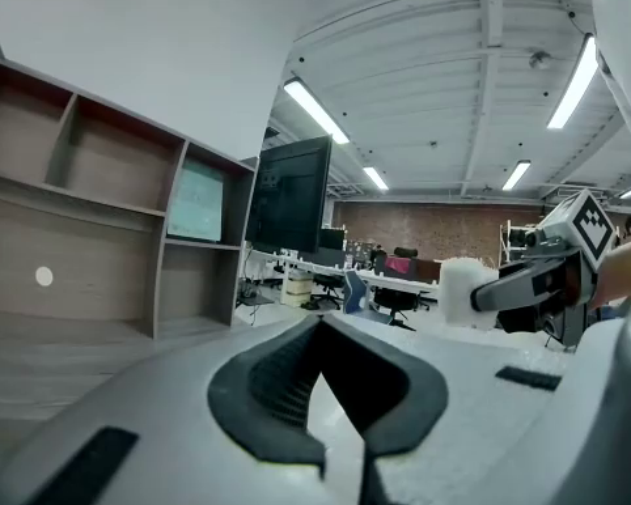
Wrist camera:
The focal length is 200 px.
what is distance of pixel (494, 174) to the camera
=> About 3017 mm.
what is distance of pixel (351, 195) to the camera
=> About 4995 mm.
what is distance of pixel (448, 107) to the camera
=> About 1773 mm.
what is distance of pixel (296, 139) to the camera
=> About 3035 mm.
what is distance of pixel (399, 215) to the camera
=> About 4768 mm.
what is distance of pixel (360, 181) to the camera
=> About 4356 mm.
